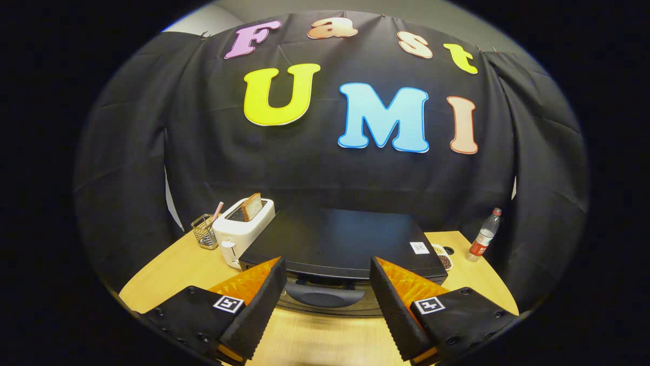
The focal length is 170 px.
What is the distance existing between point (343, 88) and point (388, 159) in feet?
1.120

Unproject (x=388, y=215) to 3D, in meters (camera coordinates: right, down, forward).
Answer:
(0.148, 0.087, 0.383)

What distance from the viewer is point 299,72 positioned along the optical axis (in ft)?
1.737

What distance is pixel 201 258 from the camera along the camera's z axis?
16.10 inches

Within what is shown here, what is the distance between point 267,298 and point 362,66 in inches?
29.47

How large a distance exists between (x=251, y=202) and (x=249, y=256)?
23.7 centimetres

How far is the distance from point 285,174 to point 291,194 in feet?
0.287

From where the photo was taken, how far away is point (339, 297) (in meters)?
0.165

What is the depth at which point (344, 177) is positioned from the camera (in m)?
0.623

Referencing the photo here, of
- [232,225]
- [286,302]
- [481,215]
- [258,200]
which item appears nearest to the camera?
[286,302]

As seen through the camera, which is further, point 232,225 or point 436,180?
point 436,180

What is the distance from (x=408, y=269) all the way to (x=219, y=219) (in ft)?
1.402

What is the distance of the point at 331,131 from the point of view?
585mm

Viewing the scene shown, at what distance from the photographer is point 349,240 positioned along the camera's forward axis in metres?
0.284

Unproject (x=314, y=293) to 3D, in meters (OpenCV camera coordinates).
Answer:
(-0.015, 0.153, 0.172)

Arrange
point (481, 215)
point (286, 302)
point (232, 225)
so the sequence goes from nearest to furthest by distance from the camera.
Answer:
point (286, 302)
point (232, 225)
point (481, 215)

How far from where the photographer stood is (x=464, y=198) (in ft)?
1.975

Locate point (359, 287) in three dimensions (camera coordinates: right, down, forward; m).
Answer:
(0.046, 0.163, 0.194)

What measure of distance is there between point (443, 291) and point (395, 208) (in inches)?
24.15

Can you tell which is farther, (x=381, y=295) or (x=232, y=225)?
(x=232, y=225)

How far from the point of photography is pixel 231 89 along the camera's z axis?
55.3cm

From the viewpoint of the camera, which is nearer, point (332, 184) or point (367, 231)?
point (367, 231)

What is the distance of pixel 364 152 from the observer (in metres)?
0.596
